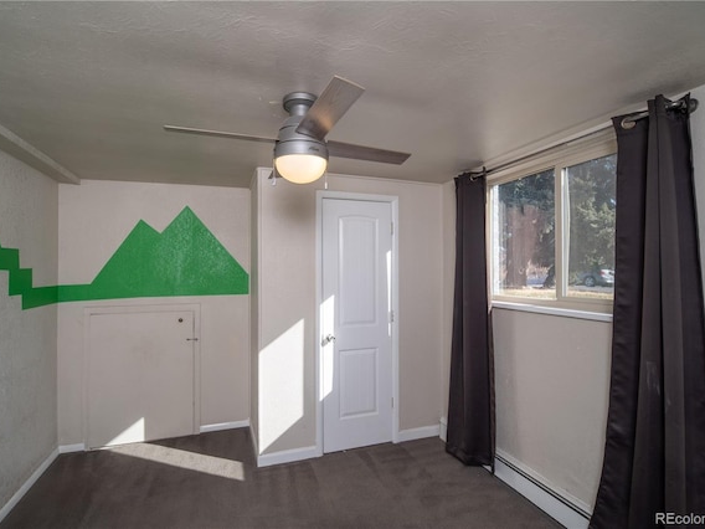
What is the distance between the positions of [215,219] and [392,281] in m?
1.78

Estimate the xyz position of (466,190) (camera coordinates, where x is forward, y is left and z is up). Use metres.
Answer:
(2.81, -0.87, 0.57)

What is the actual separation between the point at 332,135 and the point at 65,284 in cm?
264

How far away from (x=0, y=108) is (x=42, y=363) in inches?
75.2

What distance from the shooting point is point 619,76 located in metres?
1.52

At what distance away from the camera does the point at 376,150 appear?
1633 mm

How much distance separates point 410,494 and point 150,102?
276 cm

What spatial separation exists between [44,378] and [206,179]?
1.99 m

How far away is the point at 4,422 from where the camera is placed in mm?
2140

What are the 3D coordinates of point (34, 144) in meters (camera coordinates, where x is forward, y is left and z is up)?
(2.14, 1.97, 0.74)

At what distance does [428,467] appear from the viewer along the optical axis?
108 inches

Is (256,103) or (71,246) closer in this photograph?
(256,103)

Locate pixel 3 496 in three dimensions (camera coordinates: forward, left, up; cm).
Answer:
(210, 213, -141)

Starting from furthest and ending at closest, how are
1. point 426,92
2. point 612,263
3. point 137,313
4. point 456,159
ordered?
point 137,313 → point 456,159 → point 612,263 → point 426,92

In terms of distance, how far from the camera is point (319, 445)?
2.89m

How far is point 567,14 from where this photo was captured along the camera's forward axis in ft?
3.73

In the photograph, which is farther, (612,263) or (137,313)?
(137,313)

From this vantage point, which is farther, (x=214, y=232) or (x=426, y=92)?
(x=214, y=232)

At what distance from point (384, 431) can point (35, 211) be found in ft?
10.6

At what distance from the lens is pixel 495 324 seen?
2730 millimetres

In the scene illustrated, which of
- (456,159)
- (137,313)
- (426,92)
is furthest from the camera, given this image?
(137,313)

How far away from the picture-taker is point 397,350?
10.4 feet

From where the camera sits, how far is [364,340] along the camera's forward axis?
308 cm
